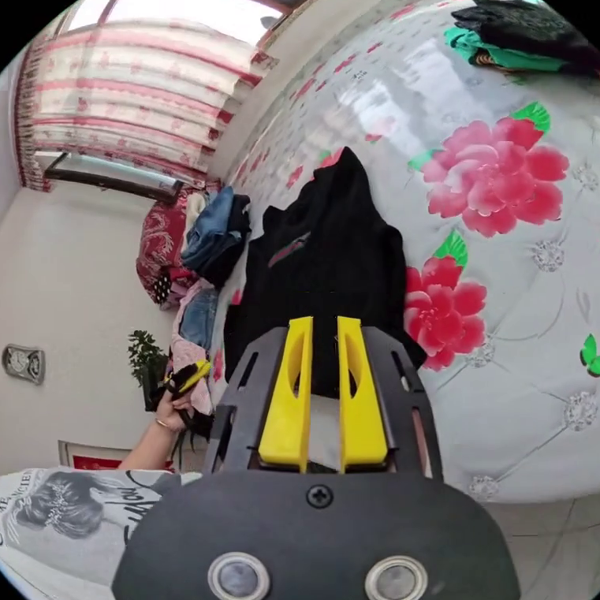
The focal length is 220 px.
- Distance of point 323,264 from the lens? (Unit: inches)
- 16.1 in
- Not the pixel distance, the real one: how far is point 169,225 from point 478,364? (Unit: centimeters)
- 232.3 cm
